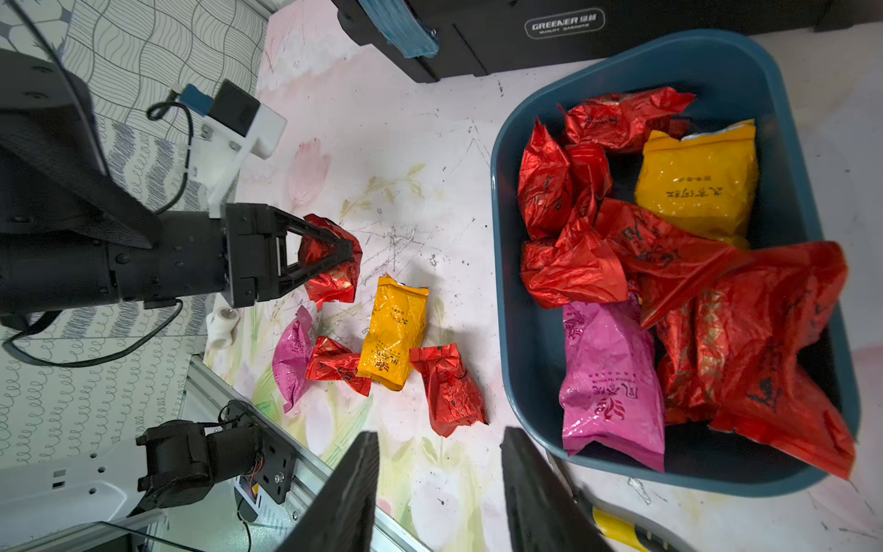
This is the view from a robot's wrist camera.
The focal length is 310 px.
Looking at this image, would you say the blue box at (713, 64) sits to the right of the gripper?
yep
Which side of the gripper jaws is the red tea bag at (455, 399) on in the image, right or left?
right
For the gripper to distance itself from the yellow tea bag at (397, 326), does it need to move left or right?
right
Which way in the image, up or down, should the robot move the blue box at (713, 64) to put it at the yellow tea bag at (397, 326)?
down
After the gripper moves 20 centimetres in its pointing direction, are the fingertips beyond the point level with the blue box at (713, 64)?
yep
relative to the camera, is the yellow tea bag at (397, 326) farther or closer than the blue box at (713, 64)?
farther
